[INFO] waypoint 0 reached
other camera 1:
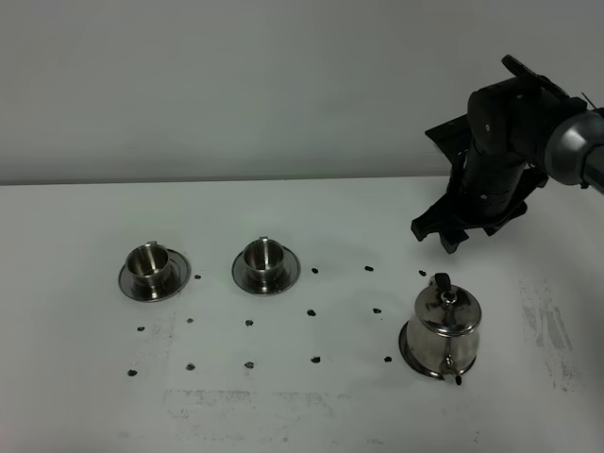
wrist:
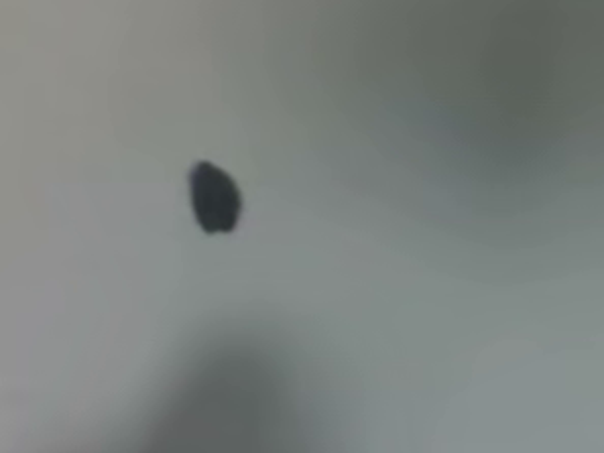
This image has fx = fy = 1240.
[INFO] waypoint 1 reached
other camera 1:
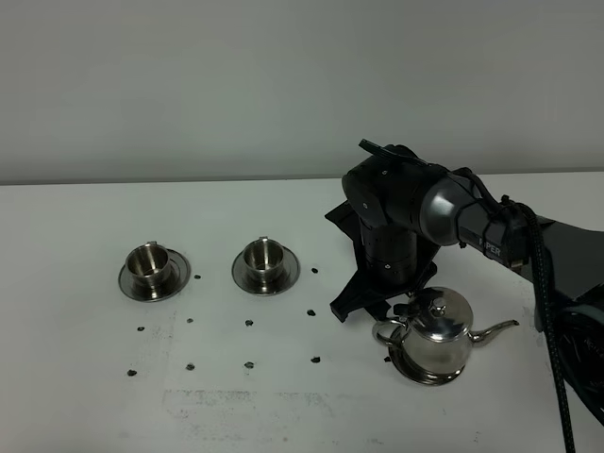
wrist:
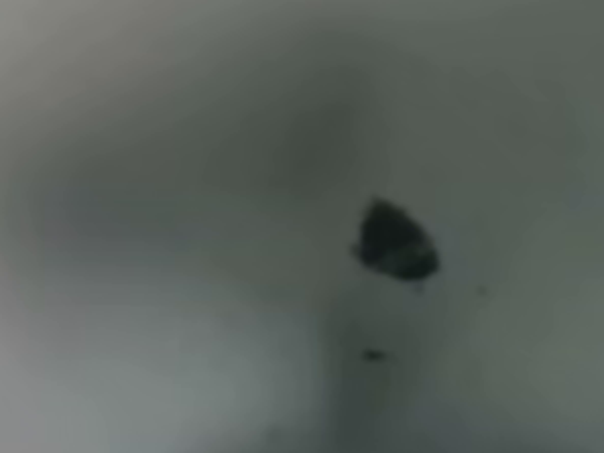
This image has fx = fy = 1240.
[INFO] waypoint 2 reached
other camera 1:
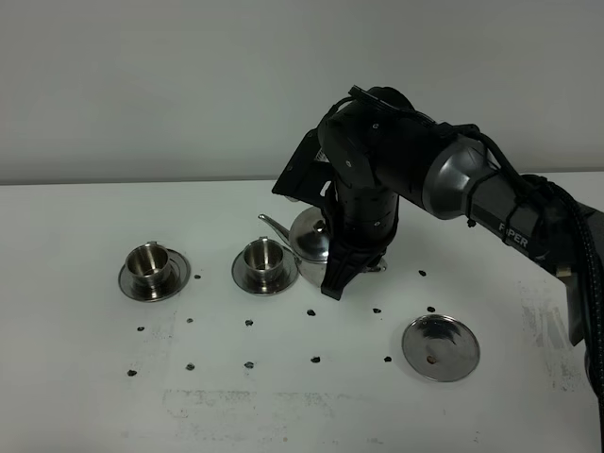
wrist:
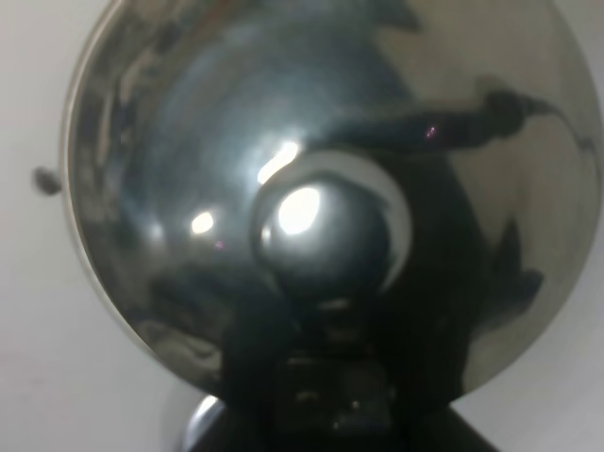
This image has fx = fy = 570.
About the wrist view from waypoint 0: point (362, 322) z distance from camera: 0.212 m
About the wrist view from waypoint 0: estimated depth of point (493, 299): 0.212 m
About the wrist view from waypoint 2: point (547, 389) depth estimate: 0.310 m
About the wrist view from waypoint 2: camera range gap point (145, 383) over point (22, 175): 0.036 m
